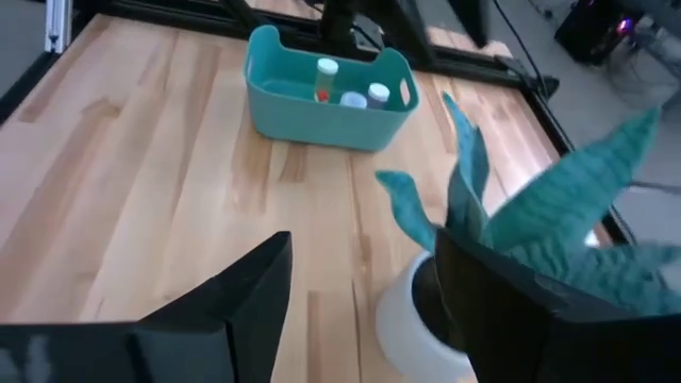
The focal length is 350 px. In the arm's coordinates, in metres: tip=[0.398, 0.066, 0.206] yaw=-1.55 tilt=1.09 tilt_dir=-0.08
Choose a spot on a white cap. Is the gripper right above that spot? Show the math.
White cap: at (327, 65)
Going straight down, the gripper lands: below the picture
Offset right in the picture ≈ -0.001 m
Offset up in the picture ≈ 0.353 m
Picture right, in the arm's axes = (cos(yaw), sin(yaw)) = (cos(-1.55), sin(-1.55)) = (0.021, -1.000)
Picture up, in the arm's axes = (-sin(yaw), cos(yaw)) = (1.000, 0.021)
Move = offset right * picture right + offset up * picture up = -0.001 * (0.021, -1.000) + 0.353 * (1.000, 0.021) = (0.353, 0.008) m
Target = tip + move = (0.398, 0.066) + (0.353, 0.008) = (0.751, 0.074) m
Length of the move = sqrt(0.353^2 + 0.008^2) = 0.353 m
Lined up (within 0.02 m)? 0.353 >= 0.02, so no
